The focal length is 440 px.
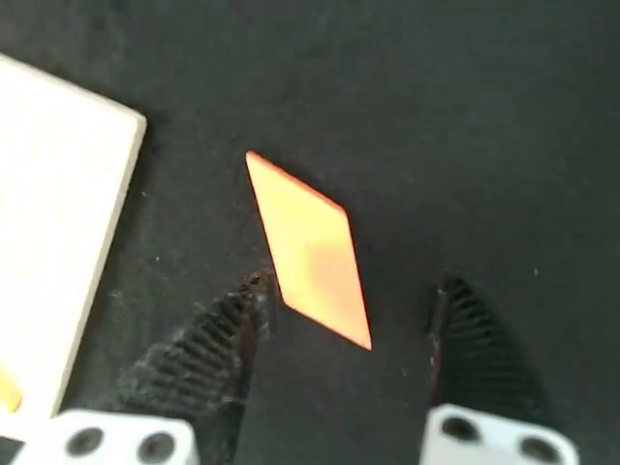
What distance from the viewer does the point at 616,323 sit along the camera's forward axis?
0.17 meters

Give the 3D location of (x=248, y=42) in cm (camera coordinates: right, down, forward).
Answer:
(-1.6, -5.3, 12.8)

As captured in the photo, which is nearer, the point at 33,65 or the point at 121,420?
the point at 121,420

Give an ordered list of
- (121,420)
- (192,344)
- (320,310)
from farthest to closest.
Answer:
(320,310)
(192,344)
(121,420)

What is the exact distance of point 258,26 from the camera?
0.417 feet

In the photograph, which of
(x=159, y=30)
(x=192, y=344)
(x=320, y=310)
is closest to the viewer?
(x=192, y=344)

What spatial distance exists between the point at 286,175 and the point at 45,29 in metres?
0.08

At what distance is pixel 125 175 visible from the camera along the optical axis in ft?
0.45

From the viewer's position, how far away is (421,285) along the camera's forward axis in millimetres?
157

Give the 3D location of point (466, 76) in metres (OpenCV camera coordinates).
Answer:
(0.050, -0.046, 0.136)

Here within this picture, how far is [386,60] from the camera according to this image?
0.435ft

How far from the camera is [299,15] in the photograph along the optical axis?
5.00 inches

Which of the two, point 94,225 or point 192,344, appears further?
point 94,225

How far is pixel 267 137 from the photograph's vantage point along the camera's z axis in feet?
0.45

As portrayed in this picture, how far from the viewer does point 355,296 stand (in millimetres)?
156

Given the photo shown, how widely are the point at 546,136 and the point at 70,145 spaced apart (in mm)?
149

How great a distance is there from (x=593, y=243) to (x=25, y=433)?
0.22 metres

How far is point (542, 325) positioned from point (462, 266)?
0.04m

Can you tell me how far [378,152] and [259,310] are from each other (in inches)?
2.46

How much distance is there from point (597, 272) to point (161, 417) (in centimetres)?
15.6

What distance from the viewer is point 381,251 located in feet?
0.50

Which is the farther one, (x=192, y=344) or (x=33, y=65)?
(x=33, y=65)

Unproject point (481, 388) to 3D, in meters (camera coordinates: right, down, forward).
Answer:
(0.034, 0.032, 0.086)
